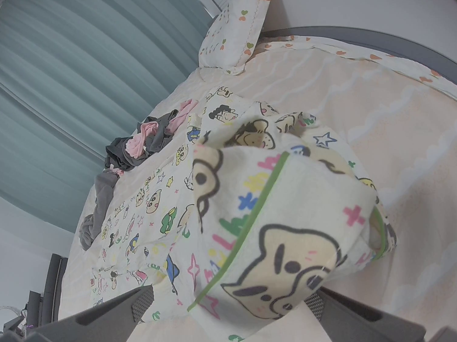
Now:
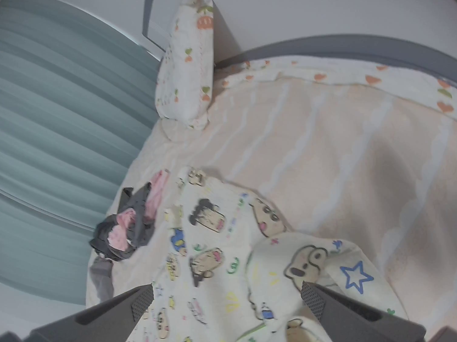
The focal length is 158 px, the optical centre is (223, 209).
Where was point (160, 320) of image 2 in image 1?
[153, 199]
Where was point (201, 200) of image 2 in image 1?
[222, 105]
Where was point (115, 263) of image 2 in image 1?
[122, 175]
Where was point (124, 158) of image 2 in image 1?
[152, 98]
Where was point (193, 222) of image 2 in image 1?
[212, 117]
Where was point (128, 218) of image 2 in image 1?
[150, 128]
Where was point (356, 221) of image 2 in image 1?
[331, 116]
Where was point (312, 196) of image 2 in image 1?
[304, 106]
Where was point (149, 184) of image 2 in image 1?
[175, 111]
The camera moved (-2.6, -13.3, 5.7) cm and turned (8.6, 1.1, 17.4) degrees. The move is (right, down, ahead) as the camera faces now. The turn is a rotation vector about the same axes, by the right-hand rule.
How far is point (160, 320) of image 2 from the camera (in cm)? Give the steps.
In image 1: (153, 199)
Lens distortion: too large to triangulate
Estimated depth ≈ 24.2 cm
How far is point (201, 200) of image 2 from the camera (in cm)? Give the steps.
In image 1: (222, 105)
Lens distortion: too large to triangulate
Estimated depth ≈ 23.7 cm
